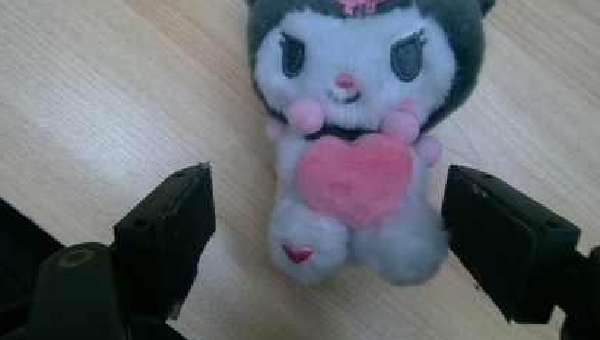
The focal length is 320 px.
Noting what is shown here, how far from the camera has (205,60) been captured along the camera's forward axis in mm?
129

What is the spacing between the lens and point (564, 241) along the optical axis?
6.1cm

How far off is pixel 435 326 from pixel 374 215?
8.6 centimetres

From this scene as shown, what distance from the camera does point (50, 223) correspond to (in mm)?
127

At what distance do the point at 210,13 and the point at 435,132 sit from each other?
10.5 centimetres

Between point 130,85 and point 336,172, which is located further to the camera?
point 130,85

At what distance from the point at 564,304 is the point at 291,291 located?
93 mm

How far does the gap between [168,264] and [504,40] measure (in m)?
0.153

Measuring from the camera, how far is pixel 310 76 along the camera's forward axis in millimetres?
89

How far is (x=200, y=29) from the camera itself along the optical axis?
12.9 cm

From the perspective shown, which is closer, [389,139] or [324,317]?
[389,139]

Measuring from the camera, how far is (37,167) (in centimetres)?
12.7

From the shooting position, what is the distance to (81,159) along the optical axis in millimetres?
128

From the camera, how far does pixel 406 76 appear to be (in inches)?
3.31

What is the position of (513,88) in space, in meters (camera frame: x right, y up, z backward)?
(0.091, 0.035, -0.135)

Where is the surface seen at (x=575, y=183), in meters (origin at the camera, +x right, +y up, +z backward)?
(0.120, -0.006, -0.137)

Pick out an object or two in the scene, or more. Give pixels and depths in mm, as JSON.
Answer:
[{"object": "grey-and-white plush toy", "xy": [354, 134], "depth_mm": 90}]

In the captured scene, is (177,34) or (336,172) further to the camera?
(177,34)
